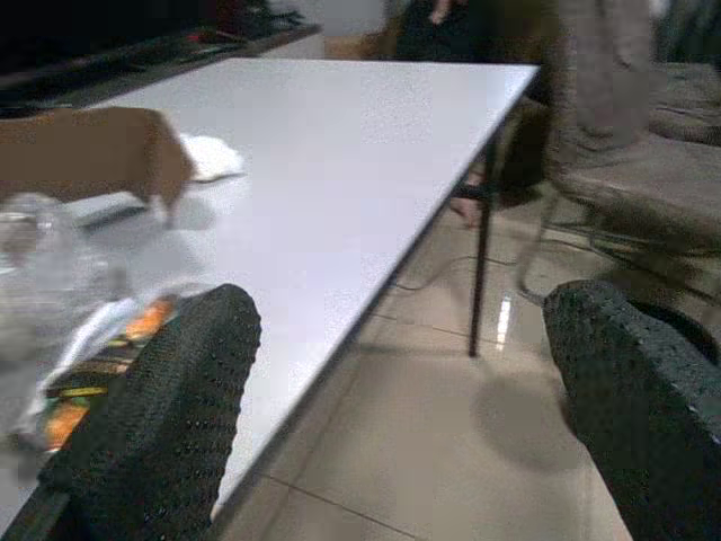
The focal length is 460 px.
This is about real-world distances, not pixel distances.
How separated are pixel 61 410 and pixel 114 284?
12.0 cm

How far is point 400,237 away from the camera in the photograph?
35.5 centimetres

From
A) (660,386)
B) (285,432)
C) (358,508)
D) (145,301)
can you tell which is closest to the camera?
(660,386)

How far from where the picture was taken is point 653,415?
66 millimetres

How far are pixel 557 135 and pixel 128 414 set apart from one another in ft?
3.598

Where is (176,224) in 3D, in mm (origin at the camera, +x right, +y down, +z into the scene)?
(-153, -38, 374)

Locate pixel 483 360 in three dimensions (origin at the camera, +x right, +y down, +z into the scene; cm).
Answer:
(29.1, 21.5, 111.0)

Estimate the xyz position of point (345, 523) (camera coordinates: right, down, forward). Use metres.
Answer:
(-0.033, 0.456, 0.828)

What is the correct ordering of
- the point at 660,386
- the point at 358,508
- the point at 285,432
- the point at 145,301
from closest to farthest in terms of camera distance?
1. the point at 660,386
2. the point at 285,432
3. the point at 145,301
4. the point at 358,508

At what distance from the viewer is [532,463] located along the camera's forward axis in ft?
2.991

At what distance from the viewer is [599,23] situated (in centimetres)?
93.6

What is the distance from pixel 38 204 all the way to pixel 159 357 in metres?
0.249

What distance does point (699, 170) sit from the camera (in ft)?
3.452

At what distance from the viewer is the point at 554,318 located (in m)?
0.099

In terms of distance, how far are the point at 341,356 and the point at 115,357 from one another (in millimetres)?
119

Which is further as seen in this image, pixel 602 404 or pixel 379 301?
pixel 379 301

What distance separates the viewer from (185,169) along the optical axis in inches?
13.67

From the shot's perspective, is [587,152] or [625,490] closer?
[625,490]

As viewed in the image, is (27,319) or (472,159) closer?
(27,319)

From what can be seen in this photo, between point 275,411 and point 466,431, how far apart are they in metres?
0.819

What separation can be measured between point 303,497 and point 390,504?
16.3cm

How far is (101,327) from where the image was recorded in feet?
0.803

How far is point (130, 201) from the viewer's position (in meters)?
0.407
